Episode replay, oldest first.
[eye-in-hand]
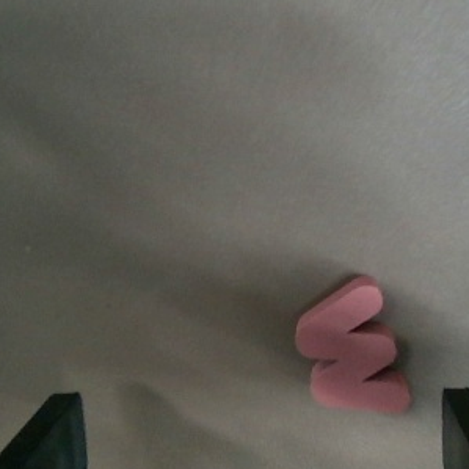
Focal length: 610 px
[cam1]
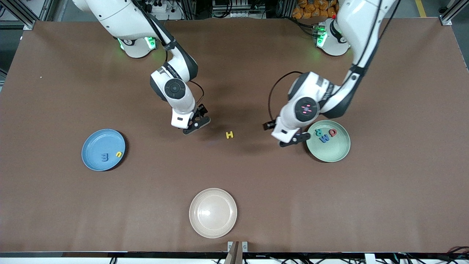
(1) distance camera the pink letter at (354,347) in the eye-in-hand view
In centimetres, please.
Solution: 15.3
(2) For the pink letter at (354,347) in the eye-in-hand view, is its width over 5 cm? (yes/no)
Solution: no
